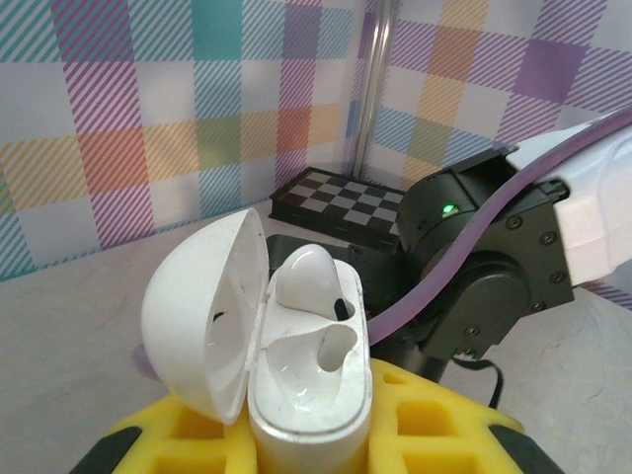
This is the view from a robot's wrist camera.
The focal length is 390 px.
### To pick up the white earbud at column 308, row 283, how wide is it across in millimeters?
That'd be about 14 mm.

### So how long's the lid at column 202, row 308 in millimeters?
I make the lid at column 202, row 308 about 33 mm.

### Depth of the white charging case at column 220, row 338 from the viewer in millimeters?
That's 63 mm.

